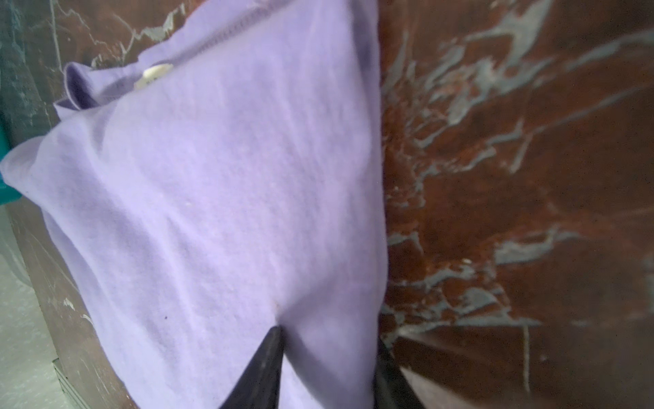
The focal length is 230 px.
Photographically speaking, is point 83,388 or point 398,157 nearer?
point 398,157

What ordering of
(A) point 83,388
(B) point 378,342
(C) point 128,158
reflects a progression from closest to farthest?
(B) point 378,342
(C) point 128,158
(A) point 83,388

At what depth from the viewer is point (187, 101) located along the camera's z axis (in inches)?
3.48

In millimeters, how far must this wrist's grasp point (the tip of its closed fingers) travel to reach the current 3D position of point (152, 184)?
96

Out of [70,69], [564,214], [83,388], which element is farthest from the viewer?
[83,388]

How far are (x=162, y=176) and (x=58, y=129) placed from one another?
0.354 ft

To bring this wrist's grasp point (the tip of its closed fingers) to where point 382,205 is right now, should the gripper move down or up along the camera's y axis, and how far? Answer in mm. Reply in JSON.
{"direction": "up", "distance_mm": 50}

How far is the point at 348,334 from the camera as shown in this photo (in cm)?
8.3

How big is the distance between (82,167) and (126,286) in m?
0.071

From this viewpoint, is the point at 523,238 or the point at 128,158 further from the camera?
the point at 128,158

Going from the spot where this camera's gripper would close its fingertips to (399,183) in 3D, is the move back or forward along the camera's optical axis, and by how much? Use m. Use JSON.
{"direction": "back", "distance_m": 0.018}

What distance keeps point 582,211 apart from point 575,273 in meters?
0.016

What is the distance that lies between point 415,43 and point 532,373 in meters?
0.098

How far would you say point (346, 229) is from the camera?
3.12 inches

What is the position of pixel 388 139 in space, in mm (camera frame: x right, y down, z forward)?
(23, -20, 75)

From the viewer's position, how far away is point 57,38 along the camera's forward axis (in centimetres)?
17.0

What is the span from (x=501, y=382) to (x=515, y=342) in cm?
1.5

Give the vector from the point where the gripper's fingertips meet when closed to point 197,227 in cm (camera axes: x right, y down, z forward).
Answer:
(-5.1, -4.2, 0.5)

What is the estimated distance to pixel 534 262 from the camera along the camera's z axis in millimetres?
64

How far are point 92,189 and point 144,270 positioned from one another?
56mm

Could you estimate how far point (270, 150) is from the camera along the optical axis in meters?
0.077

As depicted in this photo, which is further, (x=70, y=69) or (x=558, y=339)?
(x=70, y=69)

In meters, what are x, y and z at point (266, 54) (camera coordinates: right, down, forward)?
(-0.016, -0.043, 0.070)

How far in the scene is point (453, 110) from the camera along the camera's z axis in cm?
6.5

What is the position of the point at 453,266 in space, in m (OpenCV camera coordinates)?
(0.043, 0.018, 0.074)

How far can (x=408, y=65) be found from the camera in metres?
0.068

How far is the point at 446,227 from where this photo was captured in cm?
7.2
